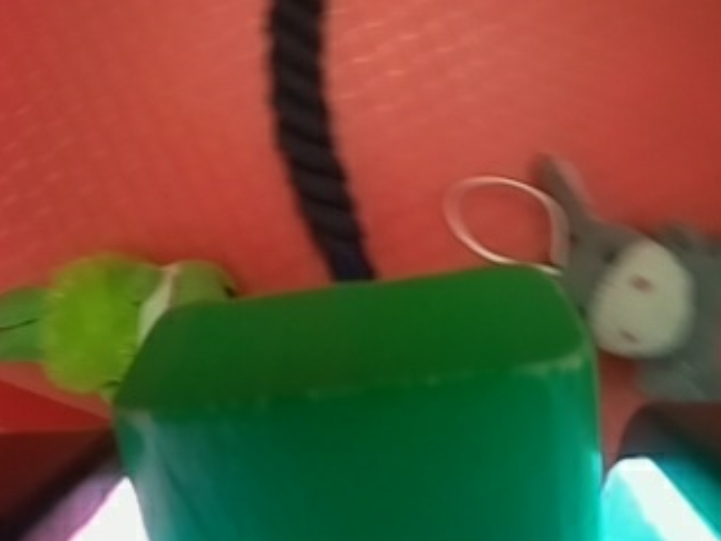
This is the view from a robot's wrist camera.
### What's the distance from my viewpoint to the surface at column 446, row 210 in inches?
9.8 inches

### The surface at column 203, row 267: more than 15 inches from the lens or not?
no

### What's the as-the-crow-flies distance from the surface at column 146, row 273 to the surface at column 244, row 51 in inches?
3.1 inches

### how far away is the surface at column 146, row 273 from the camera in this shot
Answer in inches.
8.7 inches

### What depth would a depth sensor at the camera report for the surface at column 258, row 267 in inches?
9.8 inches

### Tell me how far into the scene the surface at column 133, row 19 sits, measured from the camera. Answer in inches.
9.3 inches

